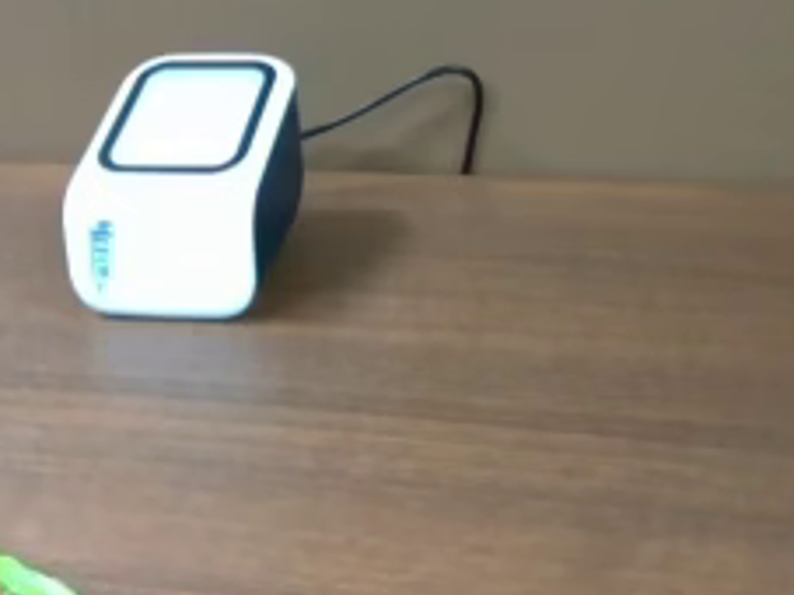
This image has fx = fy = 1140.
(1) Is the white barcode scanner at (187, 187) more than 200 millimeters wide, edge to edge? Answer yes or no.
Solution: No
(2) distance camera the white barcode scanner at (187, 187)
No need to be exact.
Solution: 50 centimeters
